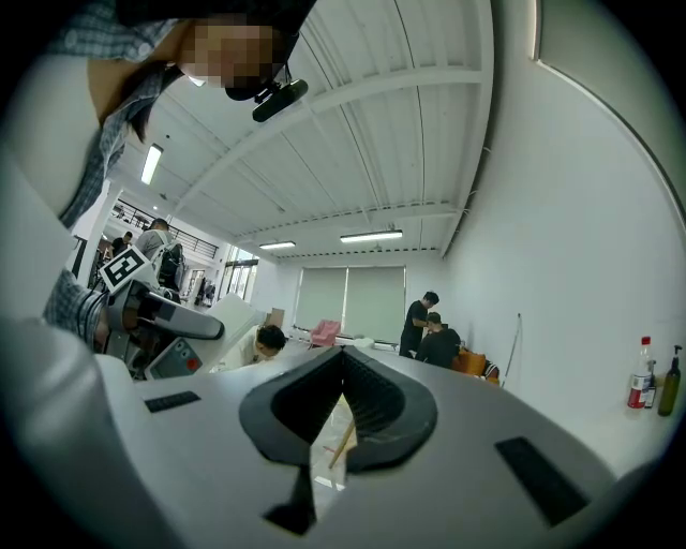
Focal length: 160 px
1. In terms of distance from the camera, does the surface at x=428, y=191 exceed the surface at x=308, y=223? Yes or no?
No
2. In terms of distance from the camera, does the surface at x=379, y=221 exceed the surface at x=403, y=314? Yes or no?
No
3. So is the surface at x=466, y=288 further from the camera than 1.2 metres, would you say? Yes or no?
Yes
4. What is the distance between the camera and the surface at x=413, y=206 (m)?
I'd say 2.46 metres.
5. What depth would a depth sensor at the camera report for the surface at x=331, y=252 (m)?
About 5.00 metres from the camera.
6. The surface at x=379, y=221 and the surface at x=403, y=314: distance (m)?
Straight line: 2.54 metres.
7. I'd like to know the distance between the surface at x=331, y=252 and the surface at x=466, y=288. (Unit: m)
Best guess: 3.71 metres.
